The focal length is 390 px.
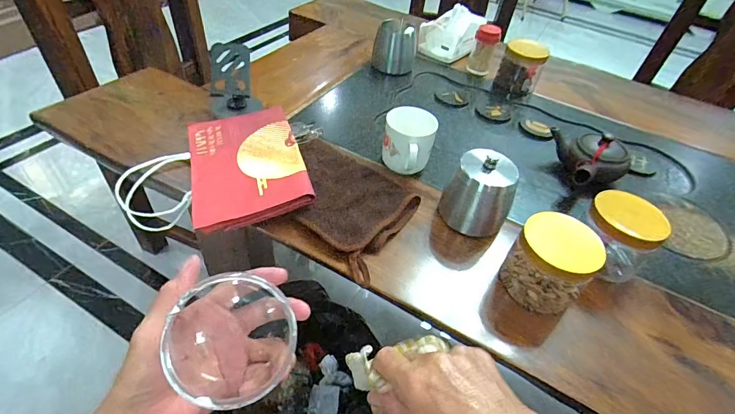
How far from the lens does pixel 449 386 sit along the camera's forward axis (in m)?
0.277

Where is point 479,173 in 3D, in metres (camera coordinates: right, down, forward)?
(0.134, -0.041, 0.473)

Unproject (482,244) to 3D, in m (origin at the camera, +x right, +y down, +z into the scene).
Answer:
(0.151, 0.050, 0.518)

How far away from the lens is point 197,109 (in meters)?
0.634

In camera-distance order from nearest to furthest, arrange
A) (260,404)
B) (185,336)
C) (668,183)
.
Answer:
1. (185,336)
2. (668,183)
3. (260,404)

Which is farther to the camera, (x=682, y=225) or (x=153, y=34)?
(x=153, y=34)

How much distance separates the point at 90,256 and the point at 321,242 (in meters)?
1.115

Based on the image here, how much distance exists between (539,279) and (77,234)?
1385mm

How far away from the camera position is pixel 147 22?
37.15 inches

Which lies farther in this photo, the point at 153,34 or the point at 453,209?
the point at 153,34

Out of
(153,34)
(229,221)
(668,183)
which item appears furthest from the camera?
(153,34)

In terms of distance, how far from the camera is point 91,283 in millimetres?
1160

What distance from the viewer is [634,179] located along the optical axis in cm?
63.6

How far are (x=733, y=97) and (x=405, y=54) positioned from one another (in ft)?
3.150

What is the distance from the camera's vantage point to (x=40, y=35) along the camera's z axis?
0.785 metres

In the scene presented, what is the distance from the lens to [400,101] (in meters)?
0.722

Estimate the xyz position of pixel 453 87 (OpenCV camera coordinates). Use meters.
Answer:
(0.171, -0.240, 0.787)

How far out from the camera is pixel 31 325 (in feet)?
3.428

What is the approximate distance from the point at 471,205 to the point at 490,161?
0.193 feet

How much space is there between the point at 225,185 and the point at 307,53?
1.428ft

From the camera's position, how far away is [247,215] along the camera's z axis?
18.55 inches

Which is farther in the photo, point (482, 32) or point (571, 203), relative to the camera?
point (482, 32)

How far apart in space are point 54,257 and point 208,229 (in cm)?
107.7
